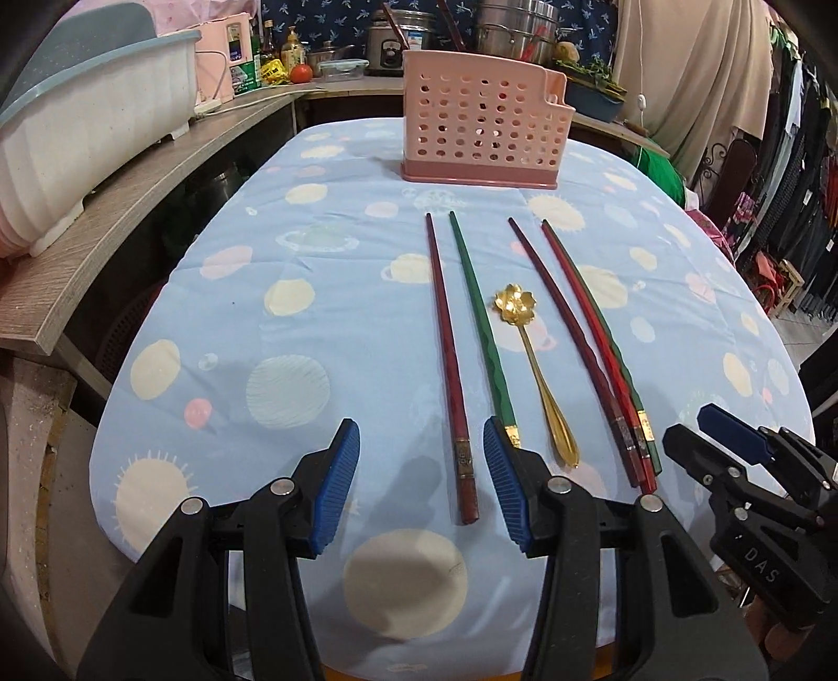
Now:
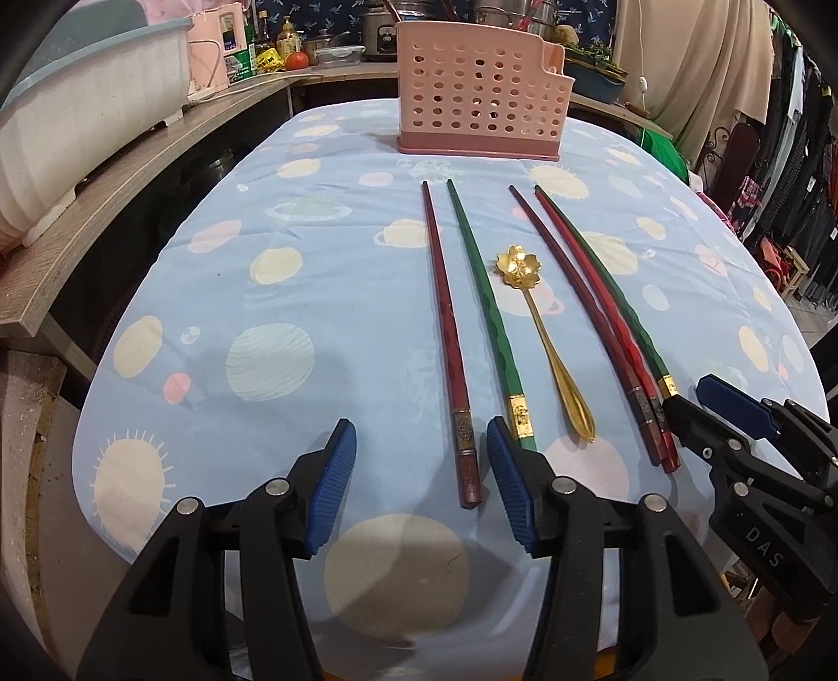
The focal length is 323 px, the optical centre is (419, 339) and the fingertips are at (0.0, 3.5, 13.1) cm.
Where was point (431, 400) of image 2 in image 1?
[435, 430]
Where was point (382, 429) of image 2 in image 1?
[390, 457]
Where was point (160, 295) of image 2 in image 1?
[175, 319]
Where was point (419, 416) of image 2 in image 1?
[424, 444]
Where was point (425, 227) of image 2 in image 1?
[428, 261]
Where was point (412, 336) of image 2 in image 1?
[418, 371]
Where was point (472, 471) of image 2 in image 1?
[471, 492]
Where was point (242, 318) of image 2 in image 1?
[259, 348]
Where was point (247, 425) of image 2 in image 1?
[268, 450]
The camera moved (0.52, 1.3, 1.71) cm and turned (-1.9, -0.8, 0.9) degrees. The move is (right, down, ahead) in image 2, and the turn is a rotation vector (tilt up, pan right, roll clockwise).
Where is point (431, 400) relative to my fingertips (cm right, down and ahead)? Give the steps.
Same point in image 1: (435, 430)
Lens distortion: too large to triangulate
Depth by eye ≈ 13.5 cm
Right of the camera = (x − centre x) × depth / focal length = (431 − 419) × 13.5 / 323 = 0.5 cm
Down from the camera = (y − centre y) × depth / focal length = (400 − 339) × 13.5 / 323 = 2.5 cm
From the fingertips = (right, down, depth) − fingertips = (0.5, 2.5, 13.5) − (0.0, 3.5, 13.1) = (0.5, -1.0, 0.4) cm
Would the fingertips close on that exact spot? maybe
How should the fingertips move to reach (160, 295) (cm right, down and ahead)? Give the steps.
Same point in image 1: (175, 319)
Lens distortion: too large to triangulate
Depth by eye ≈ 17.0 cm
Right of the camera ≈ -18.2 cm
Down from the camera ≈ -3.1 cm
From the fingertips = (right, down, depth) − fingertips = (-18.2, -3.1, 17.0) − (0.0, 3.5, 13.1) = (-18.2, -6.6, 3.9) cm
Would the fingertips close on that exact spot? no
